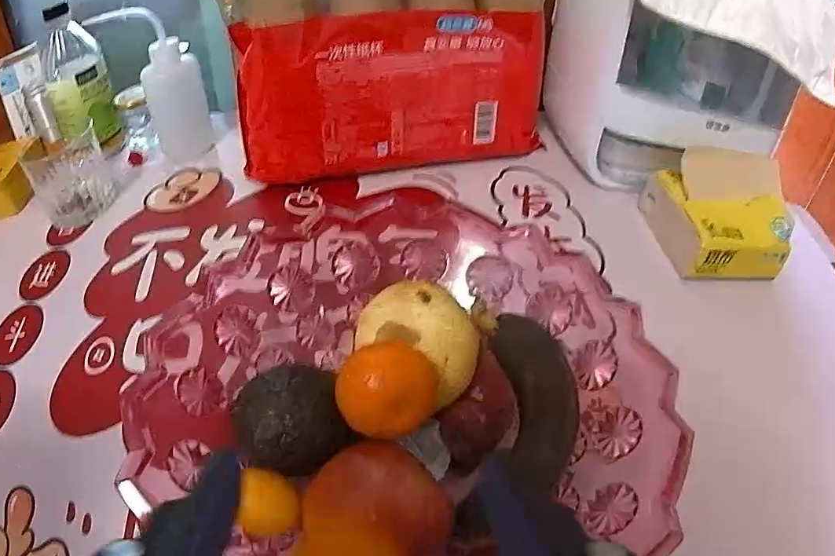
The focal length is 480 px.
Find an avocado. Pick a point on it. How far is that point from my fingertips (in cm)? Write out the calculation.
Where the fingertips would meet: at (366, 463), depth ≈ 12.9 cm
Avocado: at (286, 418), depth ≈ 21.5 cm
Forward = object depth - fingertip depth = 21.5 - 12.9 = 8.6 cm
Right of the fingertips ≈ -3.6 cm
Down from the fingertips ≈ 0.4 cm
Distance = √(forward² + right² + down²) = √(8.6² + (-3.6)² + 0.4²) = 9.3 cm
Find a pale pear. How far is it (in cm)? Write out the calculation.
Position in the image: (428, 329)
Opposite edges: (370, 299), (473, 378)
Apparent span = √((473 - 370)² + (378 - 299)²) = 130 px
True span ≈ 6.9 cm
Distance = focal length · true span / apparent span = 480 · 6.9 / 130 = 25.5 cm
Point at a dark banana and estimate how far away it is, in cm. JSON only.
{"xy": [536, 404], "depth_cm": 23.4}
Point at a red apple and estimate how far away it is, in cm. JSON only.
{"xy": [377, 493], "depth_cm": 19.0}
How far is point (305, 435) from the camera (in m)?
0.214
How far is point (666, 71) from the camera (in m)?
0.309
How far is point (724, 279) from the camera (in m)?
0.347
